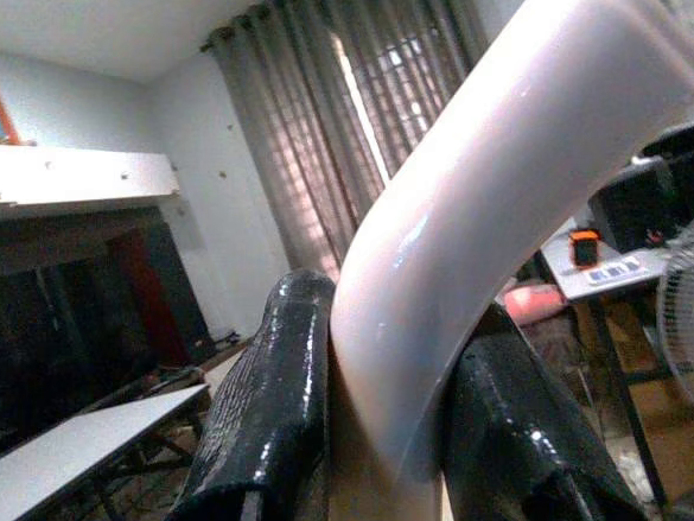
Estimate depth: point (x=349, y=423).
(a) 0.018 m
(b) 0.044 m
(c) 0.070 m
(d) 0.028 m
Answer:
(c) 0.070 m
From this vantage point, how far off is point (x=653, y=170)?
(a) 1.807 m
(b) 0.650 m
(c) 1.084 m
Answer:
(c) 1.084 m
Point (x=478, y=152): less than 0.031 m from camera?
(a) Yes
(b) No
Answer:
(b) No
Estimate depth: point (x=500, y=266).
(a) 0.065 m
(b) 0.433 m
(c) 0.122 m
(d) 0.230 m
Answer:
(a) 0.065 m
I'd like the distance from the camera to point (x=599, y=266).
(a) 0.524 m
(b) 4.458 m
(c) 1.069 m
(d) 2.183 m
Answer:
(c) 1.069 m
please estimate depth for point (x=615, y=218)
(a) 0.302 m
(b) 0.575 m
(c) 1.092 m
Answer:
(c) 1.092 m
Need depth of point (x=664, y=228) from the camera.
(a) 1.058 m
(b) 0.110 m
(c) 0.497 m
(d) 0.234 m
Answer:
(a) 1.058 m
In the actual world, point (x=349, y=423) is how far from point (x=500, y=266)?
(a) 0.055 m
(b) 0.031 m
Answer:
(b) 0.031 m
